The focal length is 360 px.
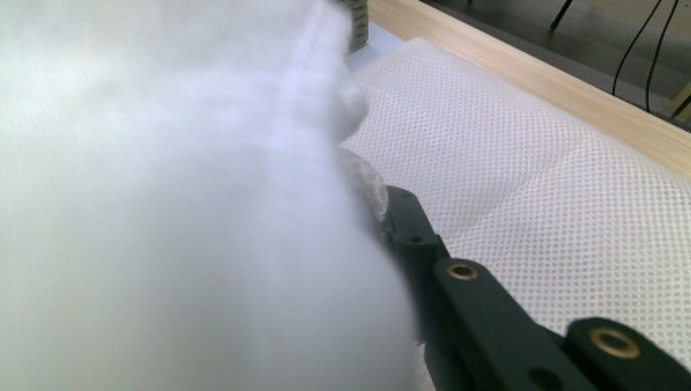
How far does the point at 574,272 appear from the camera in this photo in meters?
0.205

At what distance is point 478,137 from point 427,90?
0.064 meters

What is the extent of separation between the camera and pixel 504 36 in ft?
4.742

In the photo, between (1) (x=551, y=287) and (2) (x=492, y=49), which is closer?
(1) (x=551, y=287)

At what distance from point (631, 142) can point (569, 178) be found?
0.105 m

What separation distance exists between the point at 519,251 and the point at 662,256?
7.9 centimetres

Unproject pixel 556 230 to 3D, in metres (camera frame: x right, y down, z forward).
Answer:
(0.133, 0.022, 0.221)

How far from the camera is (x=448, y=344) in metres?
0.067

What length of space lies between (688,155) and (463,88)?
18.2cm

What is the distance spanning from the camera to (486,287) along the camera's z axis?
6.5 cm

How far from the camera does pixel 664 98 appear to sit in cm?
114.1

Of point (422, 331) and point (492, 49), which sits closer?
point (422, 331)

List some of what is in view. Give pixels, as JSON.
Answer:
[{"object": "cloth", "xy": [178, 212]}, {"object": "mesh fabric", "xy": [504, 147]}]

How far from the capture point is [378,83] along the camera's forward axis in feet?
1.025

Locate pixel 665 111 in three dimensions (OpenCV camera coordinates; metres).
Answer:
(1.016, -0.264, 1.115)

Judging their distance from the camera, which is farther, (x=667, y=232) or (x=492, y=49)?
(x=492, y=49)

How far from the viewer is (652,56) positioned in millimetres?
1173

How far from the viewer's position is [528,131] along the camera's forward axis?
10.41 inches
